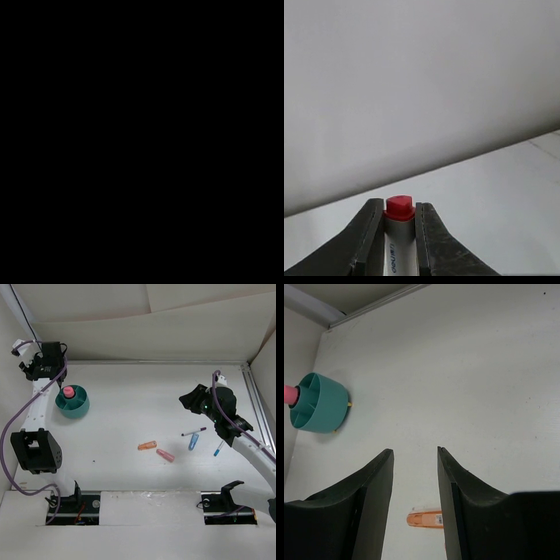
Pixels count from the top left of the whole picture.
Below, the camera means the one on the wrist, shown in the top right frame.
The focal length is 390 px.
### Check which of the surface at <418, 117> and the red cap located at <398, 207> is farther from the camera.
The surface at <418, 117>

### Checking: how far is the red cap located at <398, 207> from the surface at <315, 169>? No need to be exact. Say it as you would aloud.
Twenty-six centimetres

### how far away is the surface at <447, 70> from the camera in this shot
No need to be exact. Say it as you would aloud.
Thirty-four centimetres

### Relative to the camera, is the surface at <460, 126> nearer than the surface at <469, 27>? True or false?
False

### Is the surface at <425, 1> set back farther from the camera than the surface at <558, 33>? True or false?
False

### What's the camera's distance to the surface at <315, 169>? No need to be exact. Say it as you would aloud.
Thirty-nine centimetres

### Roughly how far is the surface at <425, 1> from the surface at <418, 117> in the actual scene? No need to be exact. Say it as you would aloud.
Fourteen centimetres

